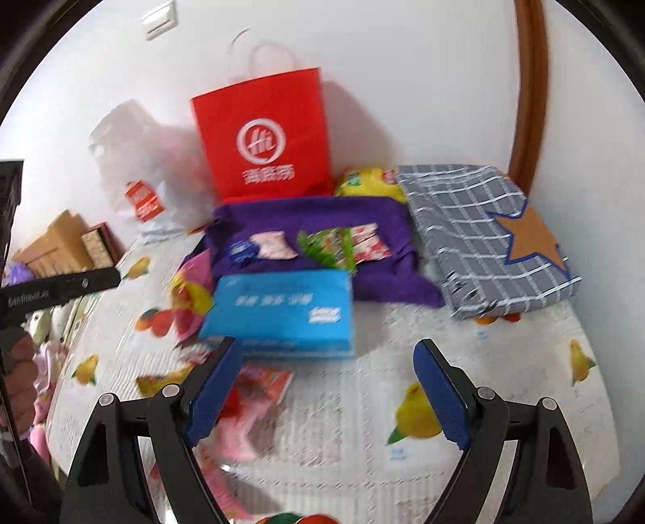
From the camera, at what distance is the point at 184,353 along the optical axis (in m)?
0.27

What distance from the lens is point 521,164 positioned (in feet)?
1.37

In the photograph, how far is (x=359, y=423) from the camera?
0.658 ft

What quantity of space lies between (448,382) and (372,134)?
1.656 ft

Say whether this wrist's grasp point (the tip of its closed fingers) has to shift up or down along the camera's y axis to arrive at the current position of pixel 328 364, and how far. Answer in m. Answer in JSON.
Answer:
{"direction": "down", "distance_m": 0.059}

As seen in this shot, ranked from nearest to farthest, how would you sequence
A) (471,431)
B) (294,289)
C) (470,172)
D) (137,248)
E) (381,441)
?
(471,431)
(381,441)
(294,289)
(470,172)
(137,248)

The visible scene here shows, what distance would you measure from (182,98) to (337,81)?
334 millimetres

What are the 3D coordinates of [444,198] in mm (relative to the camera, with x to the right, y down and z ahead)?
(214, -139, 406)

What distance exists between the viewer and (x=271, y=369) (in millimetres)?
240

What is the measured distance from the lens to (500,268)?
0.29 metres

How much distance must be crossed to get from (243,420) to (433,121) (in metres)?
0.59

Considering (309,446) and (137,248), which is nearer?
(309,446)

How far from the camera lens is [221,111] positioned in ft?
1.07

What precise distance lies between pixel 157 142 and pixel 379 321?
0.49 meters

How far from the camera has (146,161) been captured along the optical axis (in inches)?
12.88

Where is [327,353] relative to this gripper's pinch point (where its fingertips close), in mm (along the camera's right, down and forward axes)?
(-1, 41, 105)

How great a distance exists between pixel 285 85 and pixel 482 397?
16.53 inches

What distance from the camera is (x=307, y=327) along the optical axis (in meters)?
0.22

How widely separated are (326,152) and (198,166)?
27.5cm

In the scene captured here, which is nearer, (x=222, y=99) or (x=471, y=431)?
(x=471, y=431)

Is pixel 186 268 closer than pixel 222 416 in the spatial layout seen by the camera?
No

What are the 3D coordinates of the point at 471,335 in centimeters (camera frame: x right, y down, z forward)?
(16.9, 7.2, 25.1)

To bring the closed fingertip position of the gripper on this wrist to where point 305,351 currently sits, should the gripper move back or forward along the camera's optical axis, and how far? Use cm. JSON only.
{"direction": "forward", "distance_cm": 10.3}

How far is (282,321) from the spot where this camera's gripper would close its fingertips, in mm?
106

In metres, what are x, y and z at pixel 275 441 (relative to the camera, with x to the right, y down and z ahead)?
(-0.049, 0.156, 0.191)

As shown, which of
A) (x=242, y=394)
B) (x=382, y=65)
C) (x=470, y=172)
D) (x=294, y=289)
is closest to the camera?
(x=242, y=394)

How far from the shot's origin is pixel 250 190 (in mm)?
443
